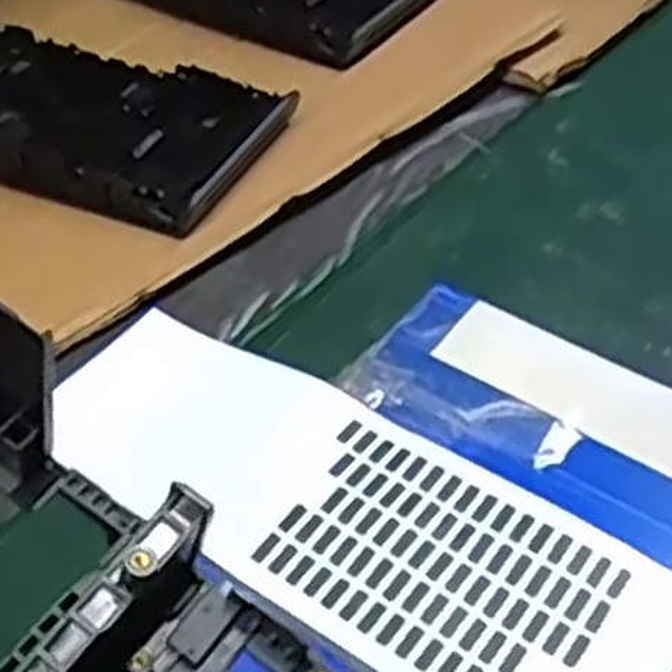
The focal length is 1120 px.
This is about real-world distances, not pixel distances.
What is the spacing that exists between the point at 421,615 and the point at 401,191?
17.4 cm

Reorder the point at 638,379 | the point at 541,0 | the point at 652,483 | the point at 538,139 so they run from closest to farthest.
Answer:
the point at 652,483, the point at 638,379, the point at 538,139, the point at 541,0

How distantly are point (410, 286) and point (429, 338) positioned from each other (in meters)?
0.027

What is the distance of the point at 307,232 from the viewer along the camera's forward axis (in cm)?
37.1

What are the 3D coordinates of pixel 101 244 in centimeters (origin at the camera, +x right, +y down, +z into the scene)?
(-7.5, -2.9, 35.5)

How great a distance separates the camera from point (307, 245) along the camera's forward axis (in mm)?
366

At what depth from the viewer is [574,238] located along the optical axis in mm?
379

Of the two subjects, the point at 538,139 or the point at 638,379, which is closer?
the point at 638,379

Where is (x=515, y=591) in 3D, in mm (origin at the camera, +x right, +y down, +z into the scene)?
(42, 60, 268)

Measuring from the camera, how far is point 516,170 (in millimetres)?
402

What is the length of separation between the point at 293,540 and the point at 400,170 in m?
0.170

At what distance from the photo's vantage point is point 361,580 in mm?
267

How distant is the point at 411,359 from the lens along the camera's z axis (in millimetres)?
324

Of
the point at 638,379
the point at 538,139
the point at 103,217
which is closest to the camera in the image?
the point at 638,379

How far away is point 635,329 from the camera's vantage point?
0.350 m

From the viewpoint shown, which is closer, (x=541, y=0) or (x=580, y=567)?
(x=580, y=567)

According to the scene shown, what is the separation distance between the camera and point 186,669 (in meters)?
0.148

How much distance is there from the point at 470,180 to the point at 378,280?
62 mm

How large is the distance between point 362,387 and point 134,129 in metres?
0.135

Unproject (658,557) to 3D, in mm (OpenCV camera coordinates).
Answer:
(77, 54, 278)

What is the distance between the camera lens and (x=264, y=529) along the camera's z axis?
0.274 m
